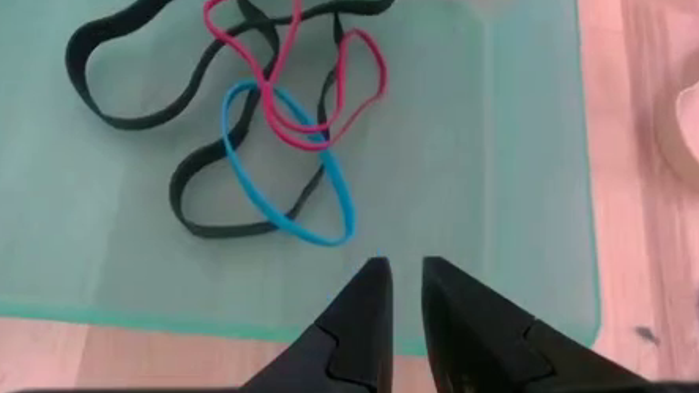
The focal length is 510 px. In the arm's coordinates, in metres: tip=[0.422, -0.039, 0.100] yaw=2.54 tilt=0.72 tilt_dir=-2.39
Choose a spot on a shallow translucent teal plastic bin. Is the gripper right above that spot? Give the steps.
Shallow translucent teal plastic bin: pixel (13, 223)
Going straight down, the gripper lands at: (335, 319)
Gap right in the picture ≈ -0.125 m
Gap up in the picture ≈ 0.033 m
Picture right, in the arm's axes = (cos(yaw), sin(yaw)) = (cos(2.54), sin(2.54)) = (-0.824, 0.566)
Picture up, in the arm's axes = (-sin(yaw), cos(yaw)) = (-0.566, -0.824)
Move = gap right * picture right + gap up * picture up = -0.125 * (-0.824, 0.566) + 0.033 * (-0.566, -0.824) = (0.084, -0.098) m
New position = tip + move = (0.422, -0.039) + (0.084, -0.098) = (0.506, -0.137) m
Distance to move = sqrt(0.084^2 + (-0.098)^2) = 0.129 m
Lined up (within 0.02 m)? 0.129 >= 0.02, so no
